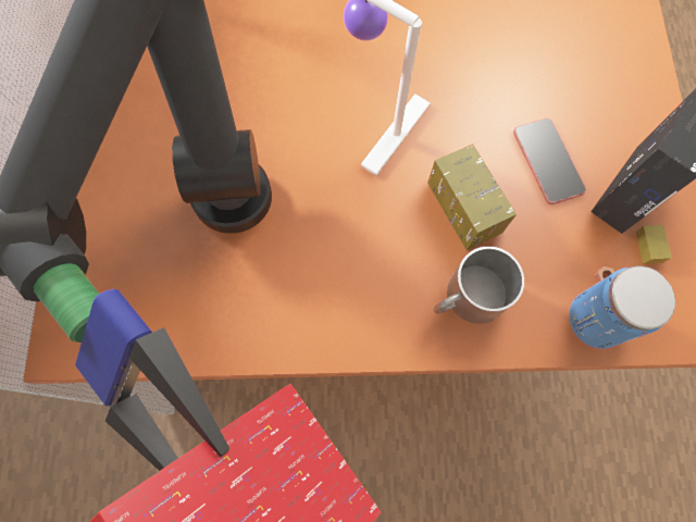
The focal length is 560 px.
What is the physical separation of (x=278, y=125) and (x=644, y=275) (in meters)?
0.587

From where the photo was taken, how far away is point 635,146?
904 mm

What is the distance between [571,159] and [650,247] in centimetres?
18.7

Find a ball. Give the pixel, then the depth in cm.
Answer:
(364, 20), 68.3 cm

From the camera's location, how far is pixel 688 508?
1386 mm

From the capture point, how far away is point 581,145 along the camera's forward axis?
35.56 inches

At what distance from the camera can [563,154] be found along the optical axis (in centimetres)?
88.8

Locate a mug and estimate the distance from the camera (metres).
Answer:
(483, 285), 0.823 metres

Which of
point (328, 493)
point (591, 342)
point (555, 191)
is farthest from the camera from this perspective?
point (555, 191)

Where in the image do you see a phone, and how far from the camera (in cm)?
[549,161], 88.4 cm

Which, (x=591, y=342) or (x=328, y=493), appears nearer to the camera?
(x=328, y=493)

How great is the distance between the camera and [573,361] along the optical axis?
2.601ft

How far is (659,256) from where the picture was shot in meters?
0.818

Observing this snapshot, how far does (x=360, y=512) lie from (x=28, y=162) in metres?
0.465

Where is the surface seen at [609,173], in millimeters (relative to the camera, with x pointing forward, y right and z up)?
(888, 430, 144)

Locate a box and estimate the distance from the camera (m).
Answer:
(672, 153), 0.672 m

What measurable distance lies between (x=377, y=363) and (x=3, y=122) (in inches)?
23.01

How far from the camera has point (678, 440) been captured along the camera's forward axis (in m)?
1.437

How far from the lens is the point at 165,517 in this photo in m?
0.447

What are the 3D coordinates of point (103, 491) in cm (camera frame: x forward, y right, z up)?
(140.0, -59.4, -56.2)
